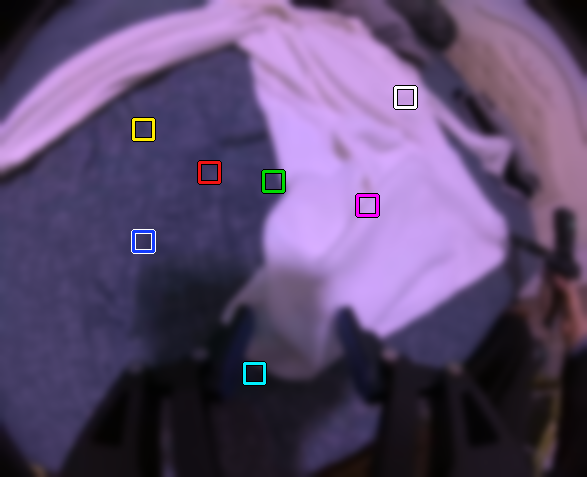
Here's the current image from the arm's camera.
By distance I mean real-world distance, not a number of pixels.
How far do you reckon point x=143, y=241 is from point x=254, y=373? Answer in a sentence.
Measured point to point, point x=143, y=241 and point x=254, y=373 are 10.4 cm apart.

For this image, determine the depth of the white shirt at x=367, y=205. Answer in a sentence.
The estimated depth of the white shirt at x=367, y=205 from the camera is 15.9 cm.

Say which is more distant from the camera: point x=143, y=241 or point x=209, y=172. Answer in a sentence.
When point x=143, y=241 and point x=209, y=172 are compared by camera distance, the farther is point x=209, y=172.

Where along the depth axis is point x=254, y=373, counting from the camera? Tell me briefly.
Point x=254, y=373 is at a depth of 12.0 cm.

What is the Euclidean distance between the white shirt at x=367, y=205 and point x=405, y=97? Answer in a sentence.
The direct distance between the white shirt at x=367, y=205 and point x=405, y=97 works out to 26.2 cm.

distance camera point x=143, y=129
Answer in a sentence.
Seen from the camera, point x=143, y=129 lies at a depth of 13.1 cm.

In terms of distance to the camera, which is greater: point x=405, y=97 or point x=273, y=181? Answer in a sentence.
From the camera's viewpoint, the farther of point x=405, y=97 and point x=273, y=181 is point x=405, y=97.

